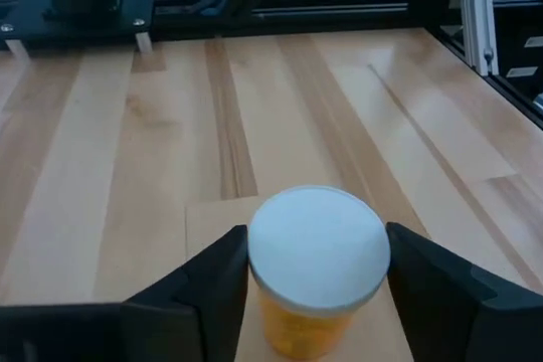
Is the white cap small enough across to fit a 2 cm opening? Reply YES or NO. NO.
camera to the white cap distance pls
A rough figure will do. The depth is 10 cm.
